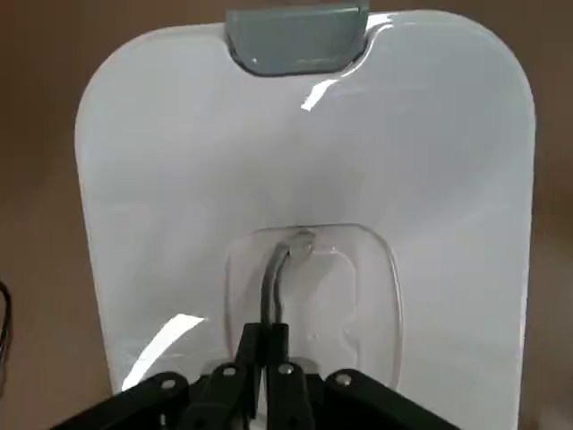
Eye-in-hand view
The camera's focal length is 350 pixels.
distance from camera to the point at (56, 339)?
The point at (56, 339) sits about 39.0 centimeters away.
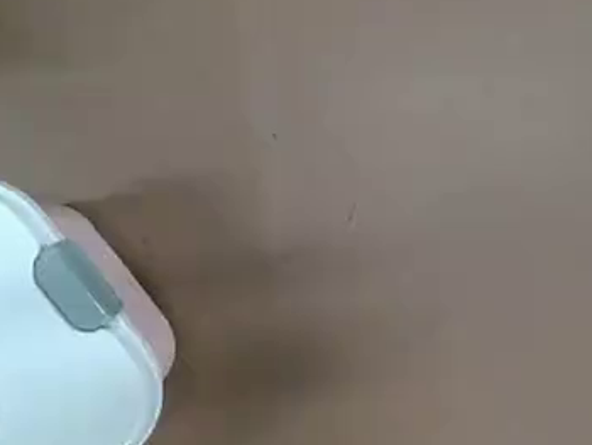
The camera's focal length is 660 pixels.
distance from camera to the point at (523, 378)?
The point at (523, 378) sits about 59.3 centimeters away.
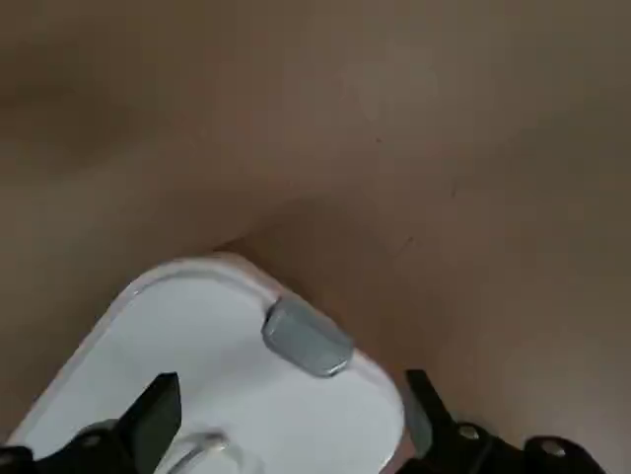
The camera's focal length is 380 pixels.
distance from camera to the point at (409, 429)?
The point at (409, 429) sits about 12.6 centimeters away.
